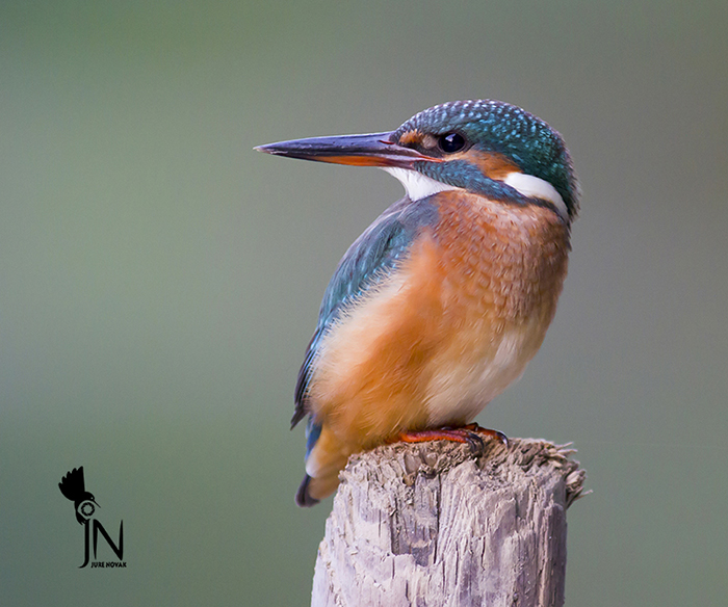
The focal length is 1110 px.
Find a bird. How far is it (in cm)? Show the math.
Pixel: (436, 280)
Edge pixels: (311, 504), (517, 108)
Size in the image = √((517 − 311)² + (504 − 108)²) = 446 px
Real size ≈ 9.8 cm
Distance = focal length × real size / size in the image = 1110 × 9.8 / 446 = 24.4 cm
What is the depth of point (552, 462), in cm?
24.5
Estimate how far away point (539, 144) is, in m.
0.240
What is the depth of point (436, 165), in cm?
24.2
